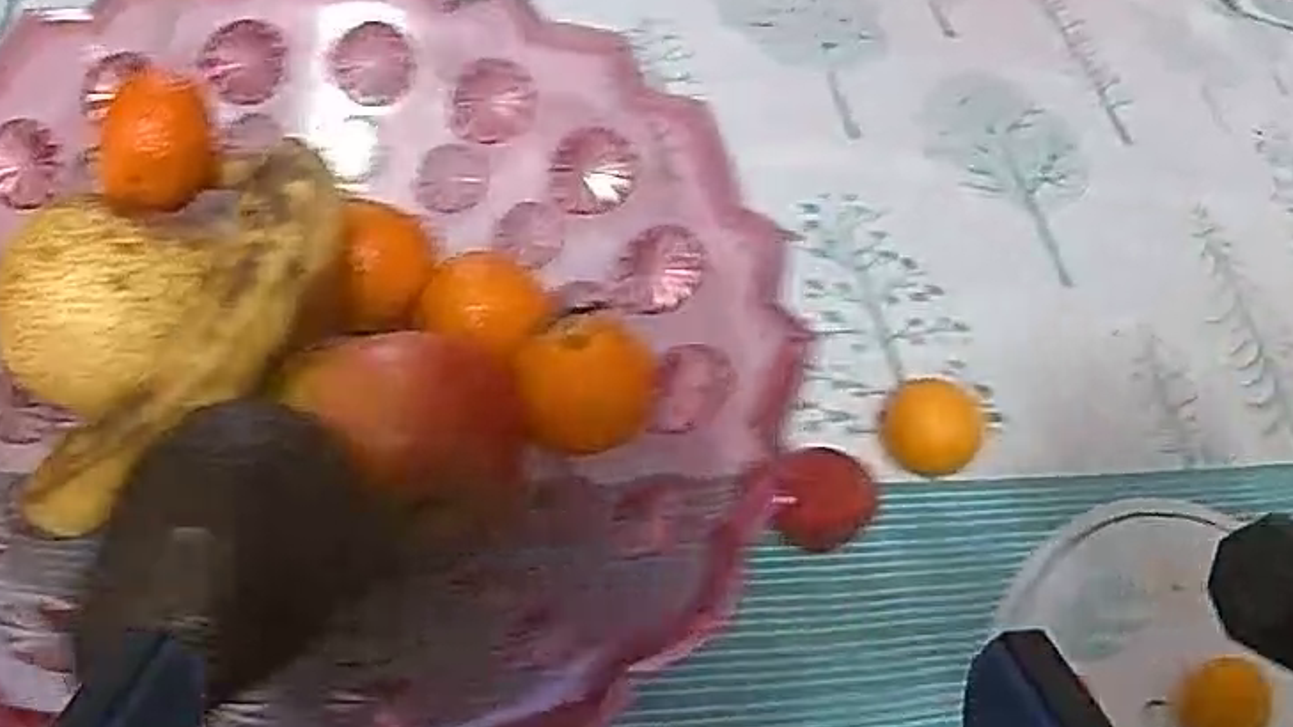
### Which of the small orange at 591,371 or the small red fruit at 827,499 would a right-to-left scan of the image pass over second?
the small orange

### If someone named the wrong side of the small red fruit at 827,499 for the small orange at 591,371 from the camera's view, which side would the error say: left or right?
right

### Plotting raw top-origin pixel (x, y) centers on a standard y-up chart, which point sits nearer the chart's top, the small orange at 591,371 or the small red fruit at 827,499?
the small red fruit

